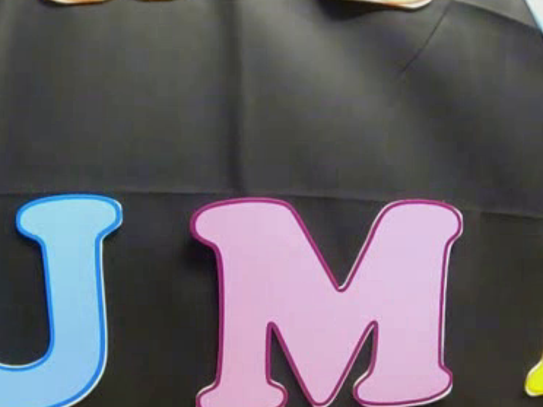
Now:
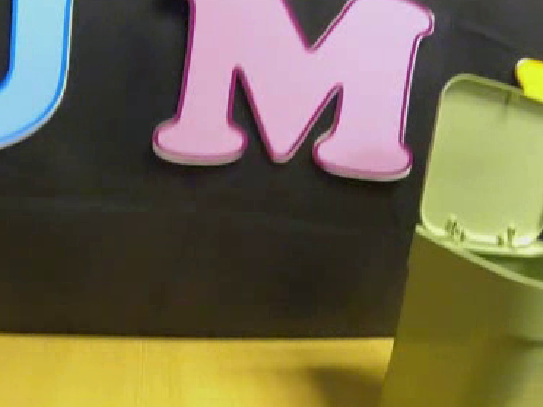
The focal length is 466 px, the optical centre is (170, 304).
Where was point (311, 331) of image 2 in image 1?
out of view
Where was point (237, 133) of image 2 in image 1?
[277, 388]
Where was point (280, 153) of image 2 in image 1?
[321, 401]
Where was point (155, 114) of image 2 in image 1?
[196, 377]
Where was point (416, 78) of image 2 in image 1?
[450, 292]
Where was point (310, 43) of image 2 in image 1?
[340, 280]
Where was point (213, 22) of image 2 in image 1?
[242, 276]
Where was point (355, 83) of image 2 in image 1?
[389, 316]
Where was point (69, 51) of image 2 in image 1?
[105, 317]
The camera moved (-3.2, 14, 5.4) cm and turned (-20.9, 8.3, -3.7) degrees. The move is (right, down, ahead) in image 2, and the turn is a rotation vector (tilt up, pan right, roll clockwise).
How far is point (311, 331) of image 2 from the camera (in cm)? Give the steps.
Same point in image 1: out of view, so can't triangulate
Estimated depth ≈ 71.5 cm
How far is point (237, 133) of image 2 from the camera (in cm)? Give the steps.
Same point in image 1: (277, 388)
Lens distortion: too large to triangulate
Estimated depth ≈ 52.8 cm
